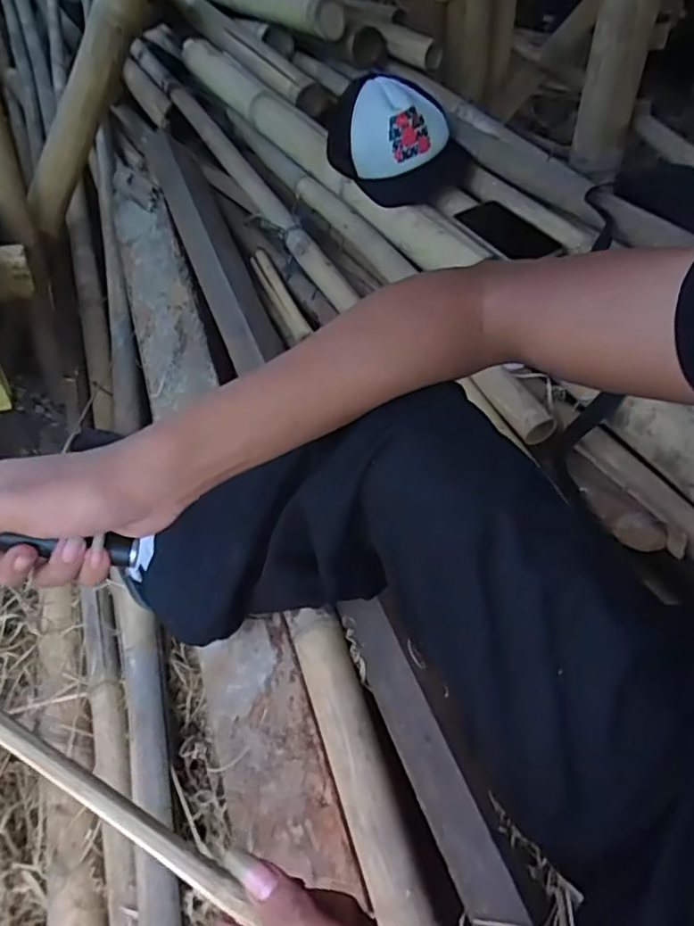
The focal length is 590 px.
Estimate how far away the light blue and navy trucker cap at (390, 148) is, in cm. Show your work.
Edges: (346, 88), (460, 186)
True span: about 23.6 cm
Apparent span = sqrt((460 - 346)^2 + (186 - 88)^2) = 150 px
Depth = focal length * true span / apparent span = 590 * 23.6 / 150 = 92.8 cm
